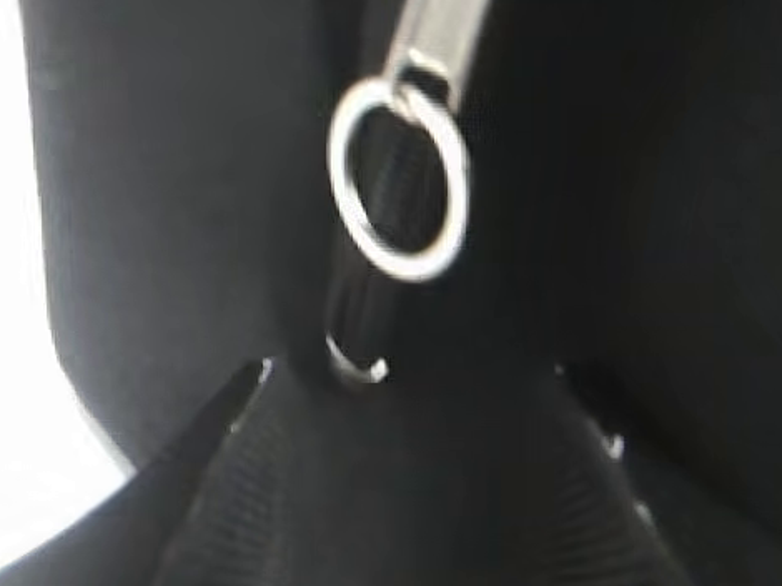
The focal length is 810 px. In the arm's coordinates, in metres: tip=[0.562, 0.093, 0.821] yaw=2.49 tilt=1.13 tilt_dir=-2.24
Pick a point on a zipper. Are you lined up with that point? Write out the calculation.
Zipper: at (445, 7)
Spot straight below the gripper: (412, 436)
Offset right in the image ≈ 0.000 m
Offset up in the image ≈ 0.023 m
Image right, in the arm's axes = (cos(yaw), sin(yaw)) = (cos(2.49), sin(2.49)) = (-0.795, 0.606)
Image up, in the arm's axes = (-sin(yaw), cos(yaw)) = (-0.606, -0.795)
Move = offset right × image right + offset up × image up = 0.000 × (-0.795, 0.606) + 0.023 × (-0.606, -0.795) = (-0.014, -0.018) m
Target = tip + move = (0.562, 0.093) + (-0.014, -0.018) = (0.548, 0.075) m
Distance to move = √((-0.014)² + (-0.018)²) = 0.023 m
Lined up (within 0.02 m)? 0.023 ≥ 0.02, so no
